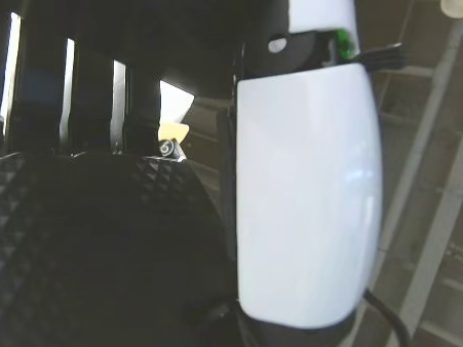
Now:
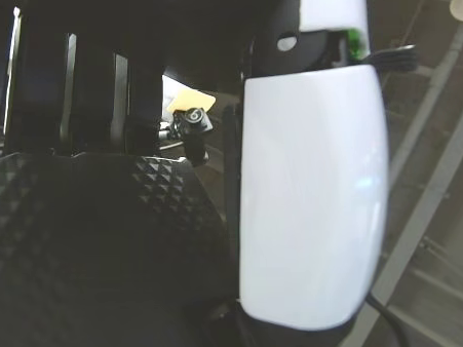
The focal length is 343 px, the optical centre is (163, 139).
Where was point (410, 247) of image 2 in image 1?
[436, 257]
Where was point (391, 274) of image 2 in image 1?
[420, 287]
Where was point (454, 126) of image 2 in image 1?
out of view
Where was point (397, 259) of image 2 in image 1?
[424, 270]
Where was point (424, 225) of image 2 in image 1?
[448, 231]
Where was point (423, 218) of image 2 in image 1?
[445, 223]
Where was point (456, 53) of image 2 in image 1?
[454, 51]
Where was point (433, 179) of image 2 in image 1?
[450, 181]
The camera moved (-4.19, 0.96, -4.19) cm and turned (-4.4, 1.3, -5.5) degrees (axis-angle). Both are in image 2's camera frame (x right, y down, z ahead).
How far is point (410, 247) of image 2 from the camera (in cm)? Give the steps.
Same point in image 1: (436, 257)
Lens distortion: too large to triangulate
Depth by eye ≈ 201.1 cm
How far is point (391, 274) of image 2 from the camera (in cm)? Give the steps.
Same point in image 1: (420, 287)
Lens distortion: too large to triangulate
Depth by eye ≈ 203.3 cm
